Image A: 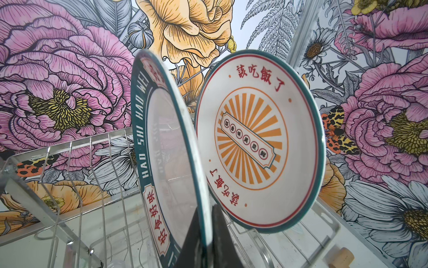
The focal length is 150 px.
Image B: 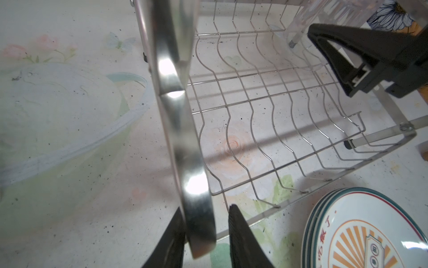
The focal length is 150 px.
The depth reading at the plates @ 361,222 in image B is 20.7 centimetres.
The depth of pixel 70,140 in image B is 18.1 centimetres.
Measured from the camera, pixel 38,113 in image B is 18.3 centimetres away.
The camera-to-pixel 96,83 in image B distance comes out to 21.2 centimetres.
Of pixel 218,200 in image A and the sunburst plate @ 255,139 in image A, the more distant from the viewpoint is pixel 218,200 in image A.
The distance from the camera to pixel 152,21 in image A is 33.3 centimetres.
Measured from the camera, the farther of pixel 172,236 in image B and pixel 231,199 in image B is pixel 231,199 in image B.
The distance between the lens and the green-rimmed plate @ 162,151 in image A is 19.3 centimetres.
